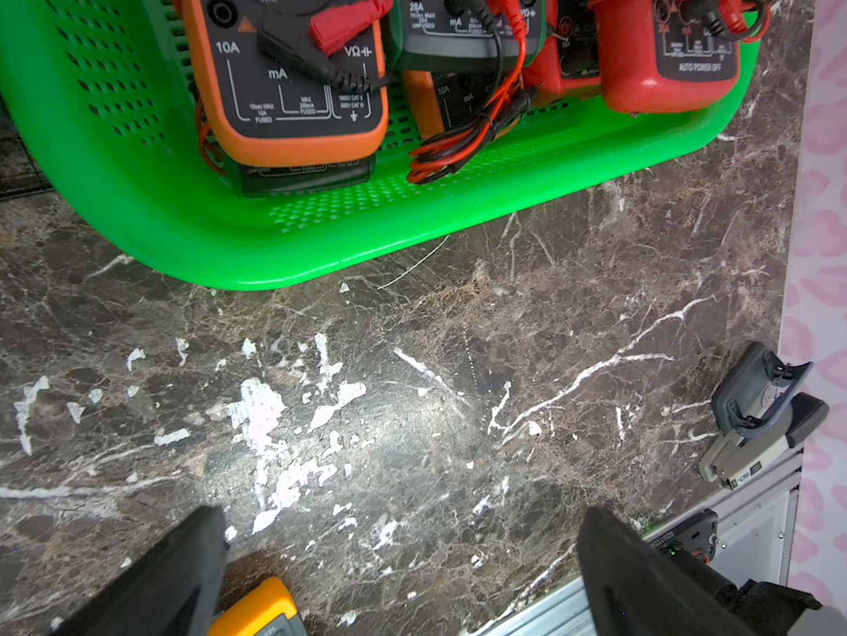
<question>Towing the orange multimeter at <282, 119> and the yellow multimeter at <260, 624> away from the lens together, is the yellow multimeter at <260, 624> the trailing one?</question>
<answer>no</answer>
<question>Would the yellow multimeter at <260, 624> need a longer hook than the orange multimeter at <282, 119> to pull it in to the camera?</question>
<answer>yes</answer>
